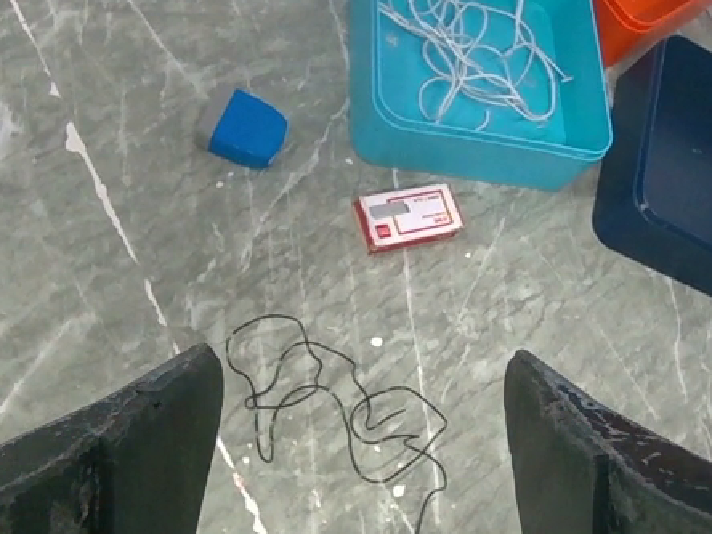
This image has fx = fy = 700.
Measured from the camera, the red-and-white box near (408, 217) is 476 mm away.
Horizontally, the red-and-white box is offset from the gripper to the right.
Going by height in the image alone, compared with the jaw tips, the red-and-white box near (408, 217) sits higher.
